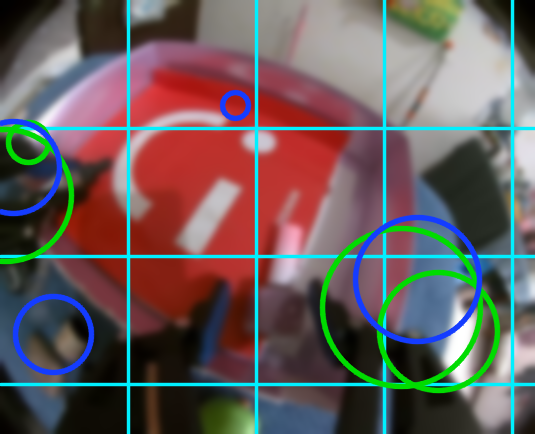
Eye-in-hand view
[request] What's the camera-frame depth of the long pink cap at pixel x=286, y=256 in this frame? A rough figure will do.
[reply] 13 centimeters
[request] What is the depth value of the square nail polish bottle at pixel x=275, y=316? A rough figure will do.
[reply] 11 centimeters
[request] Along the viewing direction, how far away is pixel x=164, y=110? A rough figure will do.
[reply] 18 centimeters
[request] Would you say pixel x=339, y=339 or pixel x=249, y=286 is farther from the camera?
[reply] Pixel x=249, y=286
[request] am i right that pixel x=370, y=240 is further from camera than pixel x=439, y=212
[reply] Nope
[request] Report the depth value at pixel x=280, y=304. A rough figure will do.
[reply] 12 centimeters
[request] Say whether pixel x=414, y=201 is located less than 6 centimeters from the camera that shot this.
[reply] Nope
